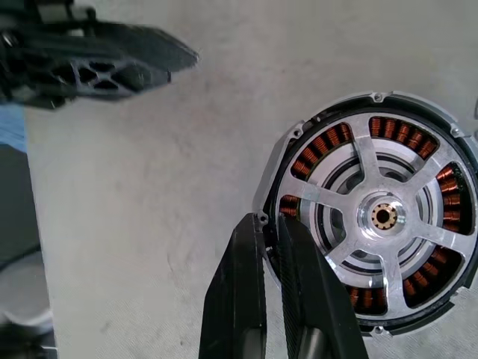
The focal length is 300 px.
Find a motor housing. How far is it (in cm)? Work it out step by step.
Location: (373, 218)
Edge pixels: (365, 93), (365, 333)
Apparent size = 333 − 93 = 240 px
Actual size ≈ 8.0 cm
Depth = focal length × actual size ÷ apparent size = 300 × 8.0 ÷ 240 = 10.0 cm
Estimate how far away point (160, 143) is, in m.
0.206
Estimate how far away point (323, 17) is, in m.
0.203
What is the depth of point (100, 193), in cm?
20.7
